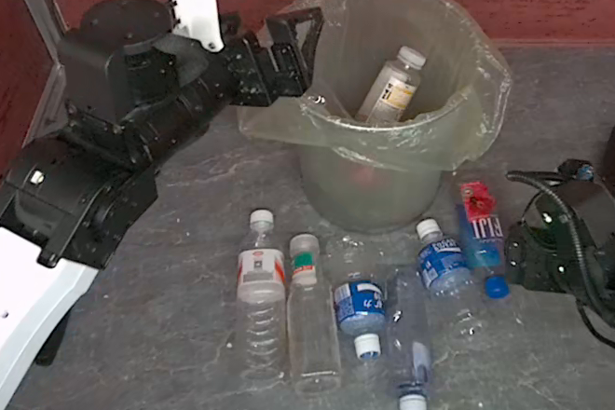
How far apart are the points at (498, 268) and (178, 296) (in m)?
0.45
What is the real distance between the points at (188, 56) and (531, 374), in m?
0.63
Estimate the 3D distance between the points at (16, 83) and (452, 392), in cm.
85.2
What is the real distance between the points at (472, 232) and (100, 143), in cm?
59.9
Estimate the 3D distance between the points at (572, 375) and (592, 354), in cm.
4.1
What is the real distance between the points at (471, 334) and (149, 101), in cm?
60.7
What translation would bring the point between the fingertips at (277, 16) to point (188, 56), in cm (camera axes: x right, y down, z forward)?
-5.8, 4.5, -9.9
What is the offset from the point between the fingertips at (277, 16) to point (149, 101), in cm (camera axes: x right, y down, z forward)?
-6.6, 8.1, -17.4
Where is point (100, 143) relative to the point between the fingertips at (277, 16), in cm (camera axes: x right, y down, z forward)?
-10.2, 10.9, -16.6
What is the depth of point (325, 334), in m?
0.87
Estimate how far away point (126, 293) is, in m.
0.94
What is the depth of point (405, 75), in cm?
96.6
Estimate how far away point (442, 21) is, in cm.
90.2
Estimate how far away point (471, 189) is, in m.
0.97
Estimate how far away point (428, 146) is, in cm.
78.2
